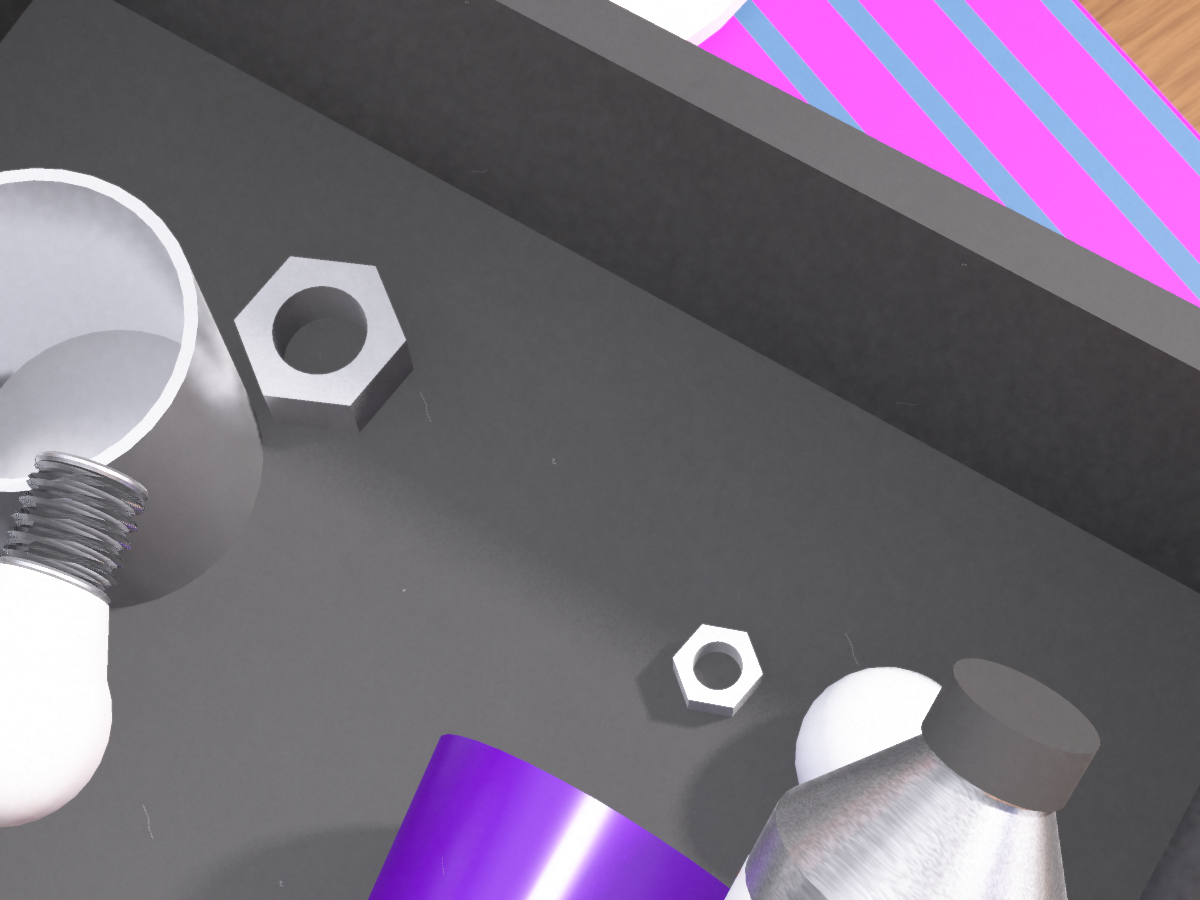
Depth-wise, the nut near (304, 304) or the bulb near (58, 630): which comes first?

bulb

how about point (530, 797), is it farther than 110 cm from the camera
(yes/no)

no

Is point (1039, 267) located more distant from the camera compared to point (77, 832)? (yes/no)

no

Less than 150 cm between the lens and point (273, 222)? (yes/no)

yes

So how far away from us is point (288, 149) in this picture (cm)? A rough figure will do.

65

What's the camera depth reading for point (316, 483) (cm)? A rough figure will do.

62

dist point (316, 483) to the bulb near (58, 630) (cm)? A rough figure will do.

14

